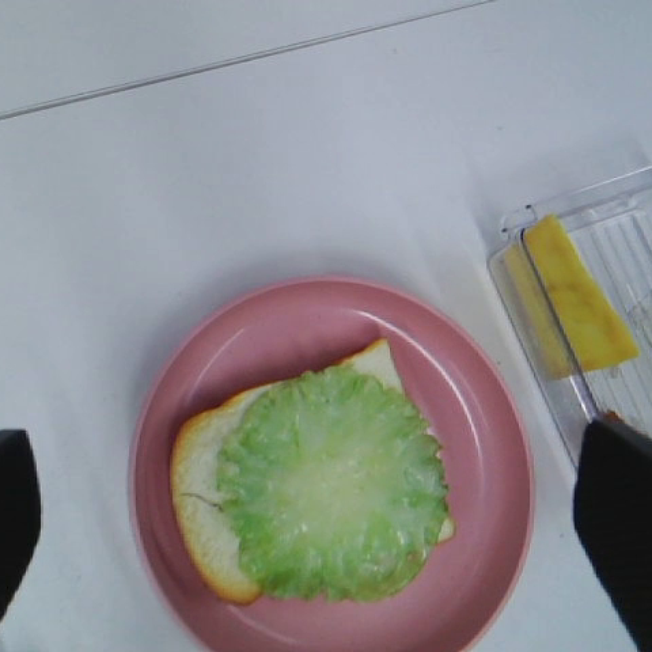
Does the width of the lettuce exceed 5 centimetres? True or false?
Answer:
true
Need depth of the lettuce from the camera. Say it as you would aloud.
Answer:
thirty-four centimetres
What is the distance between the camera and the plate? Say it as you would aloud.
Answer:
thirty-seven centimetres
